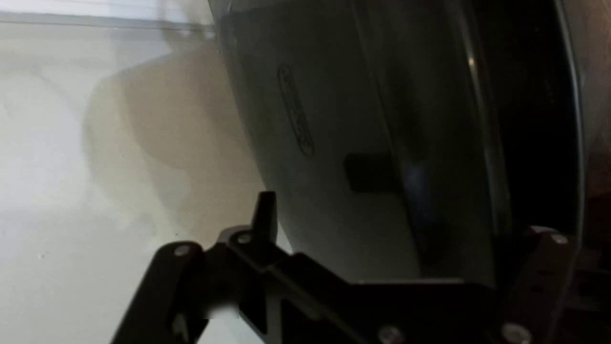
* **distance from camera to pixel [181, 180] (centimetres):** 33.0
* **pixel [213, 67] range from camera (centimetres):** 38.1
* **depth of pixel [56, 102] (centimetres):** 27.4
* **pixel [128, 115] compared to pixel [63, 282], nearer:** pixel [63, 282]
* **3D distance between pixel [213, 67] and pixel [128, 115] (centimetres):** 11.1
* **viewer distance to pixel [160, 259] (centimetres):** 10.2
